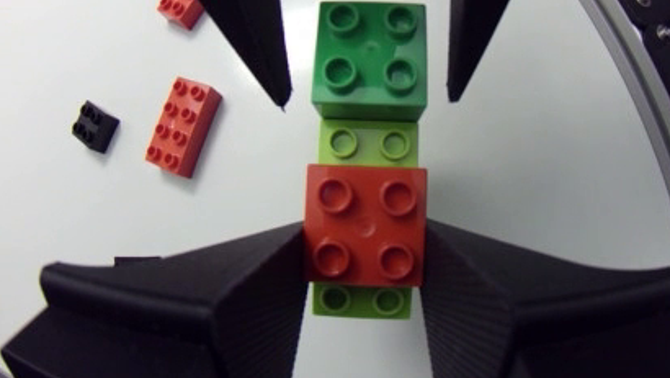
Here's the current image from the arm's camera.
How far does the camera sit from the lime plate at [366, 141], in centimetres?
=> 11.6
I'd like the distance from the camera to the dark green brick at [371, 59]. Give it in centimetres.
=> 10.1
which is nearer, the red brick at [366, 221] or the spot at [214, 59]
=> red brick at [366, 221]
Are the camera and the spot at [631, 226] separated by more than 40 cm?
=> no
How much distance separates the camera from the spot at [484, 298], in centimetres?
=> 5.1
Find the real distance, not the image one, between the red brick at [366, 221] and the dark green brick at [371, 59]. Give it in centimetres.
=> 4.5
